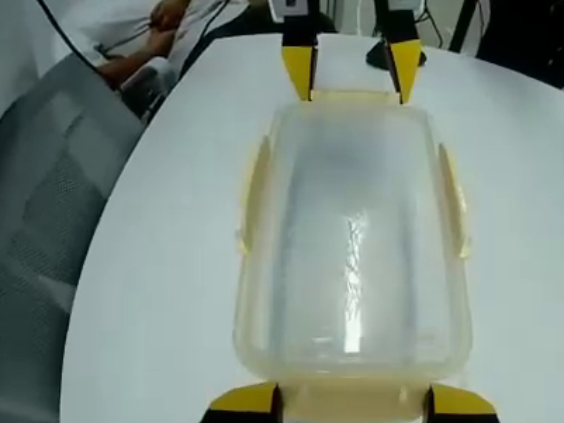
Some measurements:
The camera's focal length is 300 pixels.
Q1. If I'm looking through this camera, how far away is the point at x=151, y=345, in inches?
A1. 8.8 inches

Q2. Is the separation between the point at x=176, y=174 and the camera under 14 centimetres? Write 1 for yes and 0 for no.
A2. 0

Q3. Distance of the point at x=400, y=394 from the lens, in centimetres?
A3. 9.5 centimetres

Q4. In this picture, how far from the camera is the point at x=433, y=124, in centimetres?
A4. 32.8 centimetres

